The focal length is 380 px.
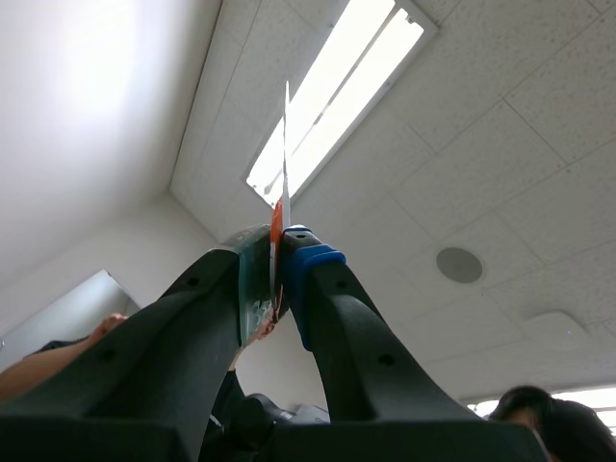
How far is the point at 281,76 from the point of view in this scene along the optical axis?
1501 millimetres

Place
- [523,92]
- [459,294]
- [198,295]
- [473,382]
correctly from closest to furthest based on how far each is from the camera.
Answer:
[198,295] → [523,92] → [459,294] → [473,382]

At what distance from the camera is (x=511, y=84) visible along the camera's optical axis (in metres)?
1.091

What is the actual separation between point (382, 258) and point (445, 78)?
874mm

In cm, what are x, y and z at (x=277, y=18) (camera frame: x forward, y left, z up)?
(136.5, 13.2, 76.8)

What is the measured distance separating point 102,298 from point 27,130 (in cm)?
132.9

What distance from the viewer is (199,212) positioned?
250.8 cm

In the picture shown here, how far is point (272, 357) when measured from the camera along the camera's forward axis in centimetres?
248.7

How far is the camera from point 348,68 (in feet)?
4.343

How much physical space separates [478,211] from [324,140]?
2.180 feet

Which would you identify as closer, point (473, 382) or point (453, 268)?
point (453, 268)

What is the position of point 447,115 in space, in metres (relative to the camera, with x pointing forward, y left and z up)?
(1.244, -0.442, 0.374)

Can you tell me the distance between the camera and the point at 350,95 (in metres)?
1.380

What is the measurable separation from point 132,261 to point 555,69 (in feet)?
7.620

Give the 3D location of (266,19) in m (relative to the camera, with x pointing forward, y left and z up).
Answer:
(1.393, 0.178, 0.780)

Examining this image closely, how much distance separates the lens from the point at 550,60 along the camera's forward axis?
1.009 metres

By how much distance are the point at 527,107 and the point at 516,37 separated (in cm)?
20.2

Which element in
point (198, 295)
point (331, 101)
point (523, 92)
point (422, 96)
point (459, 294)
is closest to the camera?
point (198, 295)

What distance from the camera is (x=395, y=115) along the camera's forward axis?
134.1 centimetres

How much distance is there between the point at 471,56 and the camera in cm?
110.3

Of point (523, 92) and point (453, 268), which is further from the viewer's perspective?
point (453, 268)

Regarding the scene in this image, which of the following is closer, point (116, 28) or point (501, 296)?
point (116, 28)

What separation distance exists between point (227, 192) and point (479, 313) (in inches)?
57.61
